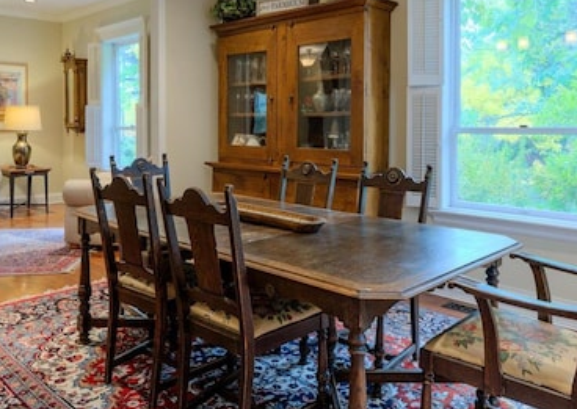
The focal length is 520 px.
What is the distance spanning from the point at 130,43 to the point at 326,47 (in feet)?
11.9

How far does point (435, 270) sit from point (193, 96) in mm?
3379

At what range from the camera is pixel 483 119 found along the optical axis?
3.50m

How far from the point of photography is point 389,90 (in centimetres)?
377

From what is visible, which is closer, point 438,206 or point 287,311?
point 287,311

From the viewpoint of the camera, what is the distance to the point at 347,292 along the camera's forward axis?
150cm

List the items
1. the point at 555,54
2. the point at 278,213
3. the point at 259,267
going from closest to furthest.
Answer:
the point at 259,267 → the point at 278,213 → the point at 555,54

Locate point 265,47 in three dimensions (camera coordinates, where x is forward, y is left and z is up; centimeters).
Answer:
(409, 18, 126)

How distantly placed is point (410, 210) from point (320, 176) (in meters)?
1.12

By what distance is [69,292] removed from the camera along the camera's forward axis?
3632 millimetres

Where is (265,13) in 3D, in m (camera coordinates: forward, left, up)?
(4.05, 0.18, 1.52)

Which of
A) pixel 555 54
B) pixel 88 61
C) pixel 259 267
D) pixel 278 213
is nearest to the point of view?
pixel 259 267

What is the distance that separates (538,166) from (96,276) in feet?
10.4

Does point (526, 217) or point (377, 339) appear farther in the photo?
point (526, 217)

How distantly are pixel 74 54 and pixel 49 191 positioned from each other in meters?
2.04

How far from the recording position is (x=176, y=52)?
441cm

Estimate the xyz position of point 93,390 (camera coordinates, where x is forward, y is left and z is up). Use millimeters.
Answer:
(2304, 850, -805)

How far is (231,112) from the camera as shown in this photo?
4526mm

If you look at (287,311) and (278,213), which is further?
(278,213)

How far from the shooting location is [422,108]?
3562mm

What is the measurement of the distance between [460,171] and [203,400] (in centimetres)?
237

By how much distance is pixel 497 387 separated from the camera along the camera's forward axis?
63.3 inches

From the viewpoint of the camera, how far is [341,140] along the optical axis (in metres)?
3.77
